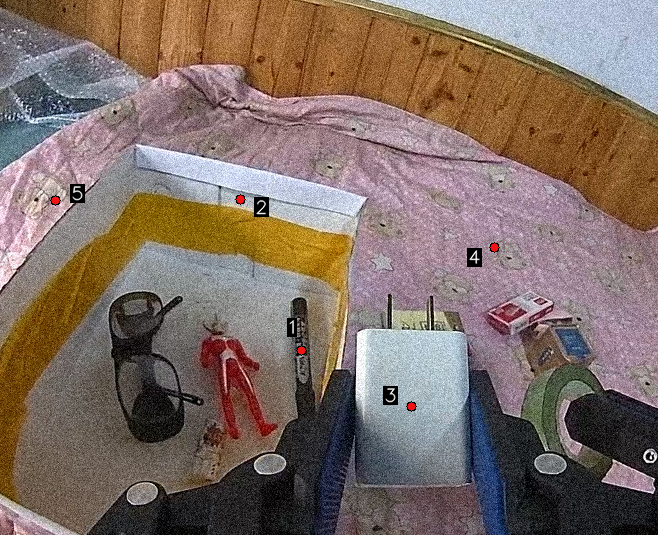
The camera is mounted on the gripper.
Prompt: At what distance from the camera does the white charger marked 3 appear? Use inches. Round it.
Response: 4 inches, roughly.

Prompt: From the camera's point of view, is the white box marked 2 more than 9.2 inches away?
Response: Yes

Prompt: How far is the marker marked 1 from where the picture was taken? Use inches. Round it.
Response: The depth is 14 inches.

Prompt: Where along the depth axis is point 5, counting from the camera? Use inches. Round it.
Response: Close to 17 inches.

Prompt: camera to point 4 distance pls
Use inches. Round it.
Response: Looks like 22 inches.

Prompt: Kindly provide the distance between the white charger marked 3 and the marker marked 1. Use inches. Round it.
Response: About 11 inches apart.

